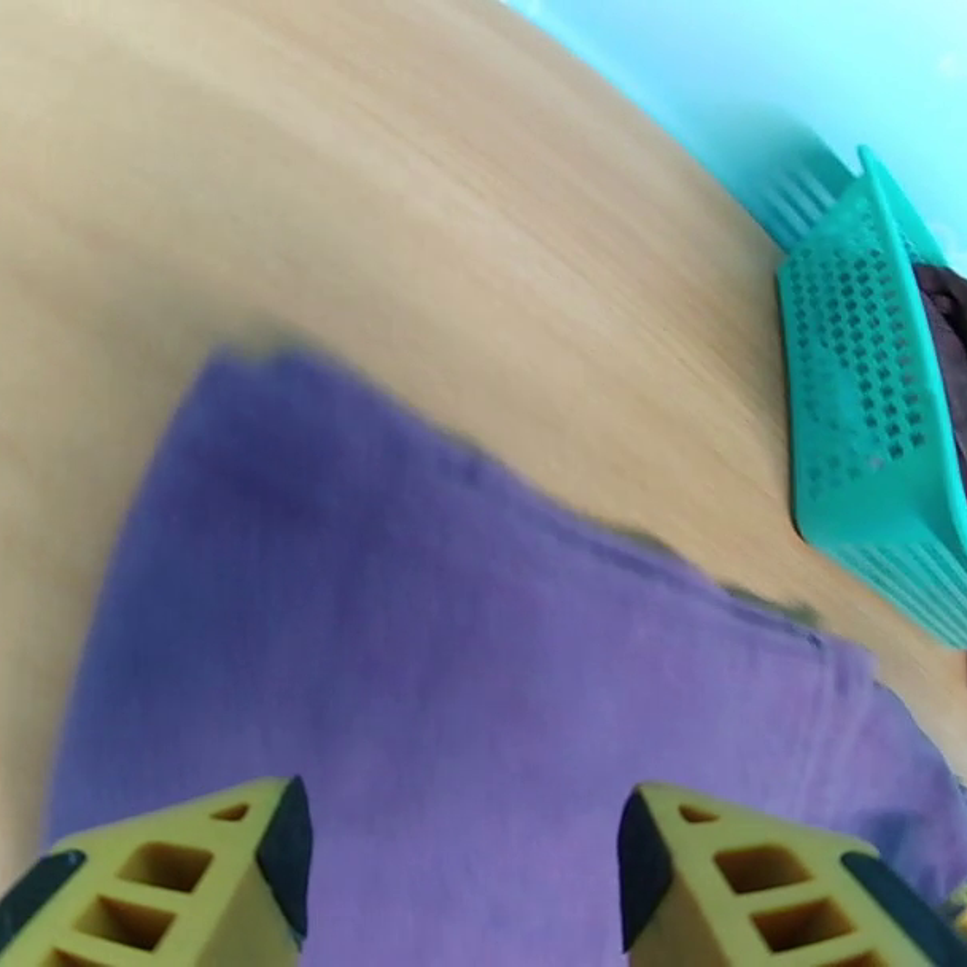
If the green basket at column 878, row 495 must leave the photo by the nearest side, which way does it travel, left or right? Return JSON. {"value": "right"}
Which side of the green basket at column 878, row 495 would you tap to send it away from the middle of the picture, left or right? Return JSON. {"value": "left"}
